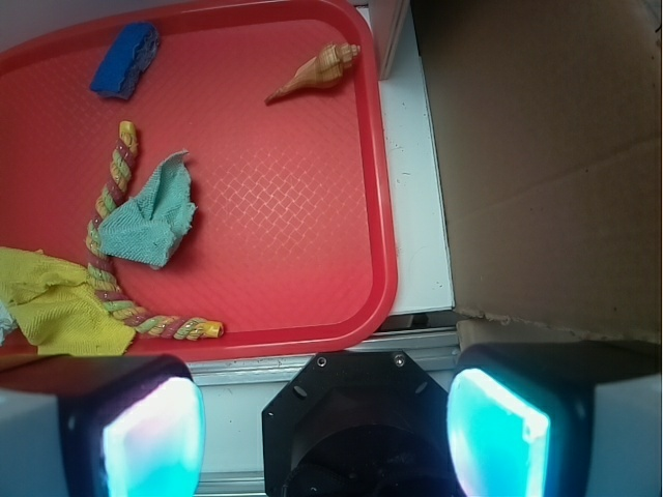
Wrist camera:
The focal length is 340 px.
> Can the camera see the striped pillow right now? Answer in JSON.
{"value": false}
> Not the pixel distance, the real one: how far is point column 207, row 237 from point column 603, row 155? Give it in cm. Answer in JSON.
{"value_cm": 26.4}
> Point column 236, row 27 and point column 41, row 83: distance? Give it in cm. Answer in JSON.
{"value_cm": 19.8}
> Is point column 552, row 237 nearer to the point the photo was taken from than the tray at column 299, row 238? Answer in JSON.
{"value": true}
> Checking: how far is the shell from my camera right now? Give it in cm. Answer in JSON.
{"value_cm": 26.7}
